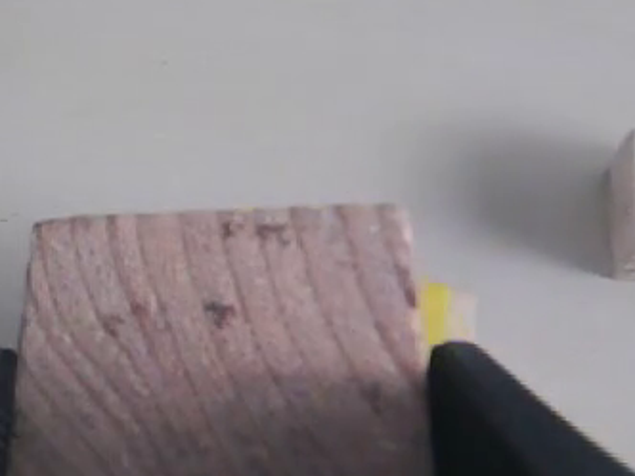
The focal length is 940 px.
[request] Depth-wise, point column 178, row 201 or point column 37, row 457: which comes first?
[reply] Point column 37, row 457
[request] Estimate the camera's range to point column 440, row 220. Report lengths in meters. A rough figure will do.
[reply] 0.35 meters
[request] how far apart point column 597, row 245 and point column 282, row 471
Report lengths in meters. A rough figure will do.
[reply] 0.28 meters
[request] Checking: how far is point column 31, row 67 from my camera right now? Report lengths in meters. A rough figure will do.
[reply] 0.38 meters
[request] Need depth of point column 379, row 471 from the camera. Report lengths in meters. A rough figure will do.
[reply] 0.10 meters
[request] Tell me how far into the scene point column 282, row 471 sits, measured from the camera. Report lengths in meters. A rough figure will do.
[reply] 0.09 meters
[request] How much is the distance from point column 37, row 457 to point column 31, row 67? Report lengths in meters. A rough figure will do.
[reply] 0.31 meters
